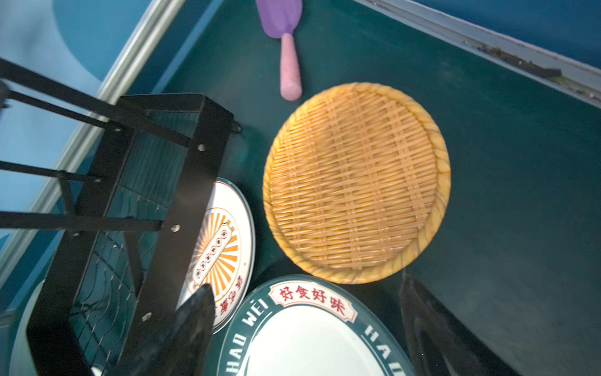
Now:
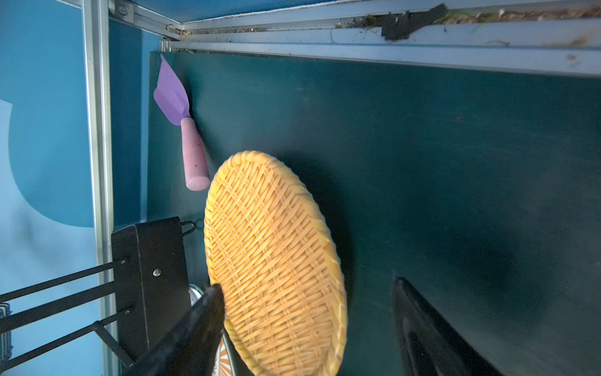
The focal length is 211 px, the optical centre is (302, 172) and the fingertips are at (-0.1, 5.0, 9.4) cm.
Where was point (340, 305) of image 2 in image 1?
[439, 214]
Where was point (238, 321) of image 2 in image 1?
[284, 219]
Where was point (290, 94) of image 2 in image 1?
[433, 64]
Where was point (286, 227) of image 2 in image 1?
[386, 156]
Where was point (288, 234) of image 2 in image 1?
[386, 162]
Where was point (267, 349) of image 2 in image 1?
[315, 246]
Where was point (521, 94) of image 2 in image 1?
out of view
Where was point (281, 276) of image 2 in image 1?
[356, 193]
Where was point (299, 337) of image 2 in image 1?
[362, 240]
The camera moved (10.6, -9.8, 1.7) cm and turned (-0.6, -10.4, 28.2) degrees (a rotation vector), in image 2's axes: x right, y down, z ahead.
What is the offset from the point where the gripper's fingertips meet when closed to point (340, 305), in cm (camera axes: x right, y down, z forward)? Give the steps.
Match in image 1: (439, 214)
Lens distortion: small
With the camera's turn undone = (439, 214) rotated by (0.6, 10.4, -28.2) degrees = (504, 127)
Disparity in y = 127 - 305 = -178 px
Pixels from centre = 127 - 172 = -45 px
Depth = (focal length · move down - pixels from centre · move ahead) / disparity = (211 · (-9.8) - (-45) · 1.7) / (-178) = (-2067.8 - (-76.5)) / (-178) = -1991.3 / (-178) = 11.2 cm
Right of the camera ≈ 2.0 cm
Down from the camera ≈ 6.6 cm
From the fingertips = (right, down, depth) - fingertips = (2.0, 6.6, 11.2) - (-0.1, 5.0, 9.4) = (2.1, 1.6, 1.8) cm
Between the fingers? no
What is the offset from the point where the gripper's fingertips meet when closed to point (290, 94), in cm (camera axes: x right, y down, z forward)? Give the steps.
Match in image 1: (433, 64)
Lens distortion: small
With the camera's turn undone = (433, 64) rotated by (0.6, 10.4, -28.2) degrees = (413, -16)
Disparity in x = 413 - 290 = 123 px
Pixels from centre = 413 - 302 = 111 px
Depth = (focal length · move right - pixels from centre · move ahead) / disparity = (211 · 10.6 - 111 · 1.7) / 123 = (2236.6 - 188.7) / 123 = 2047.9 / 123 = 16.6 cm
Right of the camera ≈ -0.9 cm
Down from the camera ≈ -5.7 cm
From the fingertips = (right, down, depth) - fingertips = (-0.9, -5.7, 16.6) - (-0.1, 5.0, 9.4) = (-0.8, -10.7, 7.2) cm
Between the fingers? no
